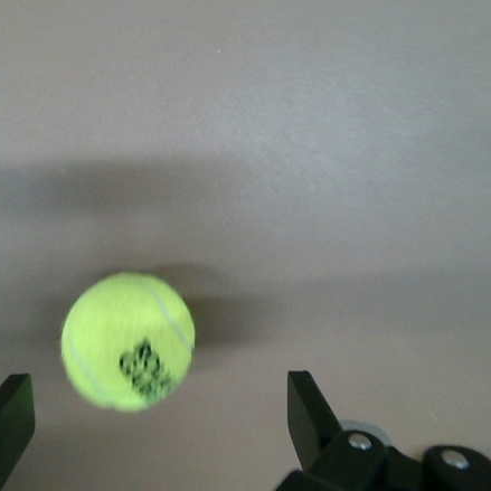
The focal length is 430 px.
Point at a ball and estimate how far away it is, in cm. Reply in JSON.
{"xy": [128, 340], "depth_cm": 21.0}
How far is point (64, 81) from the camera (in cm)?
24.9
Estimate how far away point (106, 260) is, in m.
0.262
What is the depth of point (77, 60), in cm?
24.7
